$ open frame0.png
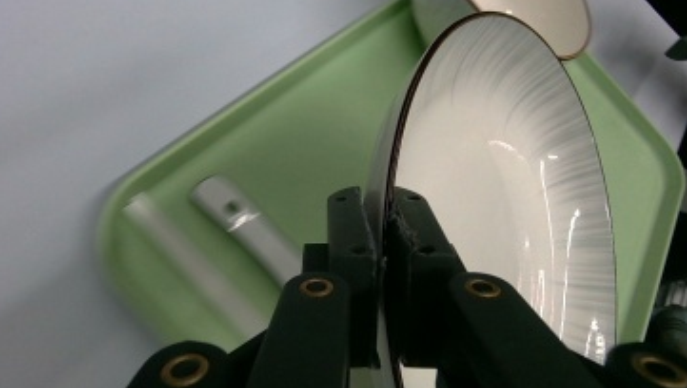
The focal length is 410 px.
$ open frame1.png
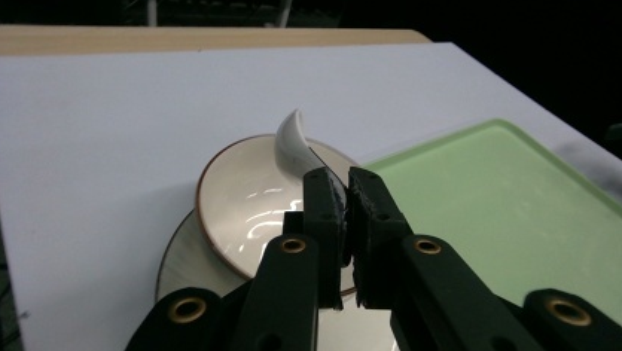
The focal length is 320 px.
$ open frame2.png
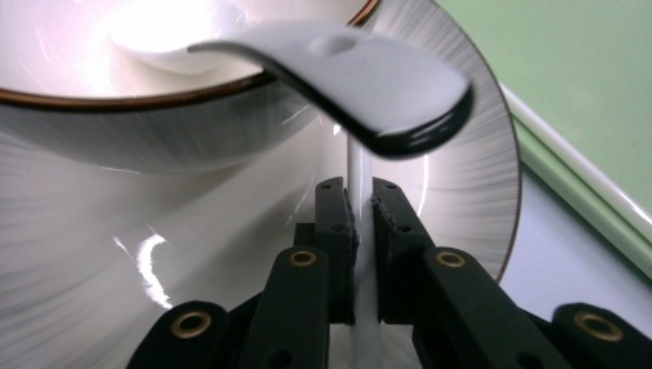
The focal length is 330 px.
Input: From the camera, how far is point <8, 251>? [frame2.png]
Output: 3.6 inches
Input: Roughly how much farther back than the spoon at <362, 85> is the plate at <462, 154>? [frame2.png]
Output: 3.4 inches
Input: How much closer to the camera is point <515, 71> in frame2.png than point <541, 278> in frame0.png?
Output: 1.3 inches
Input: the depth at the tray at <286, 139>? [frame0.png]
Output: 8.6 inches
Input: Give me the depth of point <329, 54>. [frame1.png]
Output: 19.6 inches
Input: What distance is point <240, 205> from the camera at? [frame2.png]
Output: 4.8 inches
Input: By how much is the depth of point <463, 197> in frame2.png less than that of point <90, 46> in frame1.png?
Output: 8.9 inches
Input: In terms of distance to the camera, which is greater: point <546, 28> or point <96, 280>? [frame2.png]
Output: point <546, 28>
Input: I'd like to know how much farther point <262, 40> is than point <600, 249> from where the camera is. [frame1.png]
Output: 5.0 inches
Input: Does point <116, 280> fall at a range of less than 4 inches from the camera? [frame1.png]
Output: no
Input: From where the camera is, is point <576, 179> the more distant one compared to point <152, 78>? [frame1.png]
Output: yes
